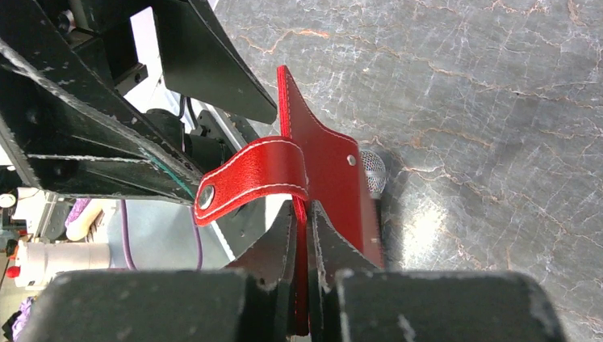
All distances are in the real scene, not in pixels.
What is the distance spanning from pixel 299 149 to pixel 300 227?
0.028m

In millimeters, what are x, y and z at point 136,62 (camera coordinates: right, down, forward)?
(-101, -67, 214)

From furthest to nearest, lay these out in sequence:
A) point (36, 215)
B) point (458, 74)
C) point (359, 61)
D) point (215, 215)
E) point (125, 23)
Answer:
point (36, 215) > point (359, 61) > point (458, 74) > point (125, 23) > point (215, 215)

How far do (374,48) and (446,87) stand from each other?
0.100 m

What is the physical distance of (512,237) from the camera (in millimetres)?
273

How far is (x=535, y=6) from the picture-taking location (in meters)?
0.279

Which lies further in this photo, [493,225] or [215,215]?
[493,225]

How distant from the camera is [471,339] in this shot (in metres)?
0.030

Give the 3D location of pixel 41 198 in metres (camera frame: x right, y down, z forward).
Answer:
(-0.905, 0.095, 1.219)

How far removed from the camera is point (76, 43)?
15.6cm

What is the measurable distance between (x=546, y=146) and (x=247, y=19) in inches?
18.05

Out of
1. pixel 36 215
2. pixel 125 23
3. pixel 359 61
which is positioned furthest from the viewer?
pixel 36 215

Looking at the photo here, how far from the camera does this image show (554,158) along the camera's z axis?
0.259 metres

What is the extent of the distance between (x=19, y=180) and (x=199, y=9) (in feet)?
4.645

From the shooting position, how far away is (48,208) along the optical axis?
1231mm

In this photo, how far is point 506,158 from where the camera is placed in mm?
282

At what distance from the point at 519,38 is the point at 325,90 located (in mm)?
207

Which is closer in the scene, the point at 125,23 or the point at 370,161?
the point at 125,23

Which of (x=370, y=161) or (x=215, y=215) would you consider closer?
(x=215, y=215)

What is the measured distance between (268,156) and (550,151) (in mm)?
249

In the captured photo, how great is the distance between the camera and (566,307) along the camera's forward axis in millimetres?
246

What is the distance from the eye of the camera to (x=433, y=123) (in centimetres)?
32.8

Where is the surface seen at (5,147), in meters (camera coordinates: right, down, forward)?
(-0.121, -0.010, 0.143)
